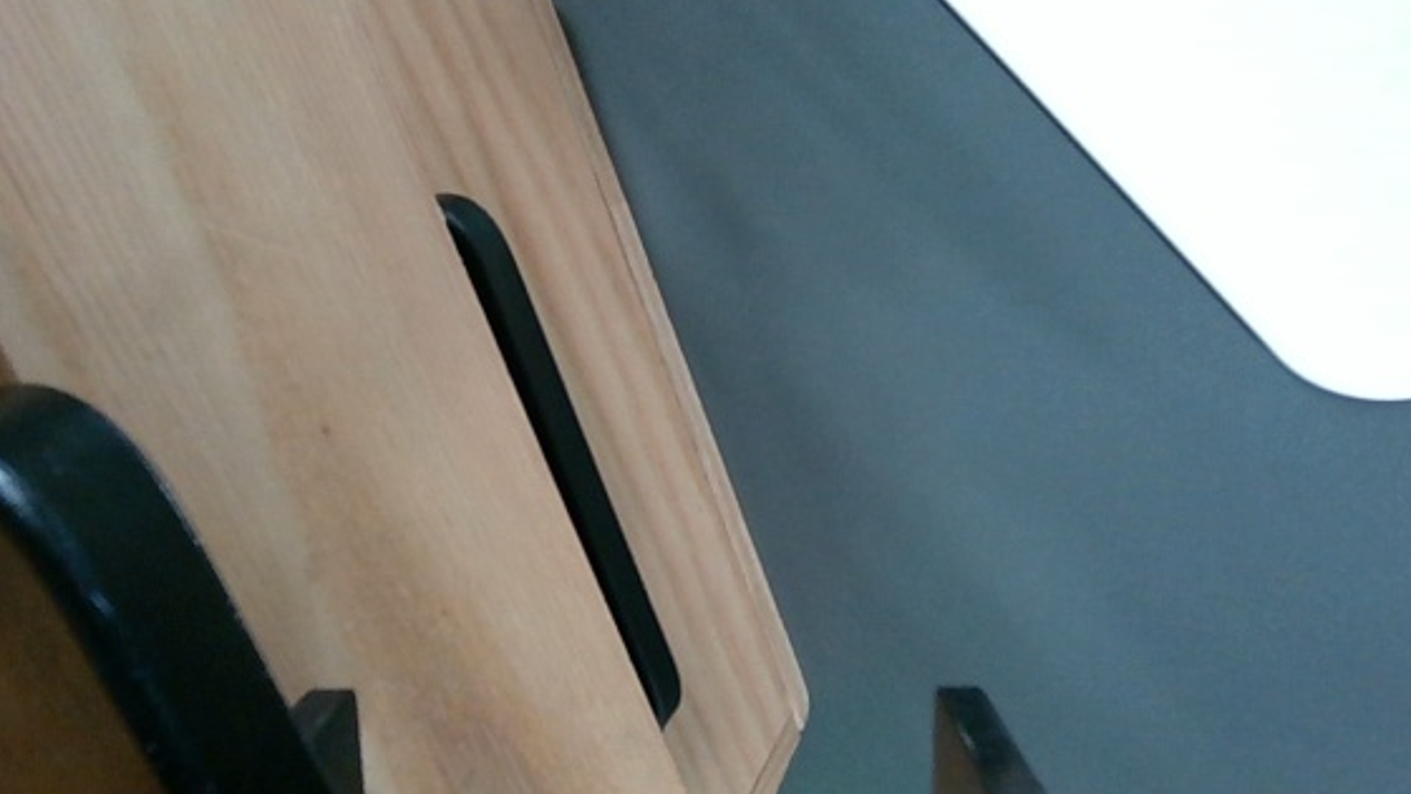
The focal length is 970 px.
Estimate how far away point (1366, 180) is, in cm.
26.7
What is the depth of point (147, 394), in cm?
14.1
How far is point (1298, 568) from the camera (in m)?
0.318
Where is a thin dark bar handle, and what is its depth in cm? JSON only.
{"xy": [490, 258], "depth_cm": 24.1}
